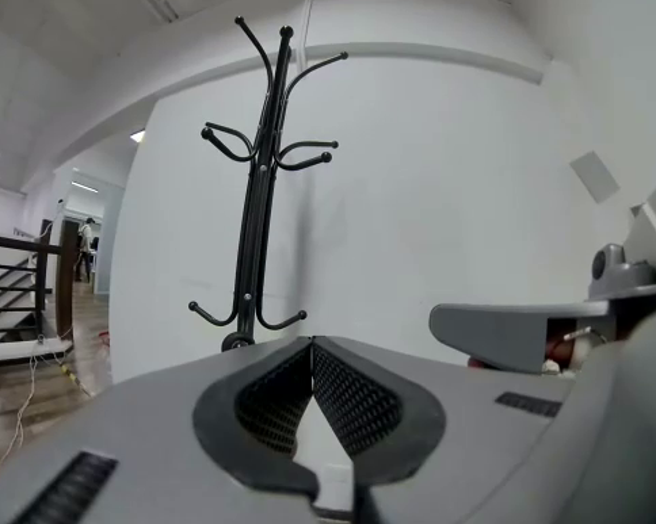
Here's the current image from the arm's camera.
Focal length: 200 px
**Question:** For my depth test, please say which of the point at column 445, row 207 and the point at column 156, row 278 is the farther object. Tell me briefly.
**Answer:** Farther: the point at column 156, row 278

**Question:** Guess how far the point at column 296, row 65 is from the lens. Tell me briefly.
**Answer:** Roughly 70.8cm.

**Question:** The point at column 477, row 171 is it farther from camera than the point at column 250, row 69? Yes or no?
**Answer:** No.

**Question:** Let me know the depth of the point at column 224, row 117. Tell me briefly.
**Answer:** About 75.3cm from the camera.

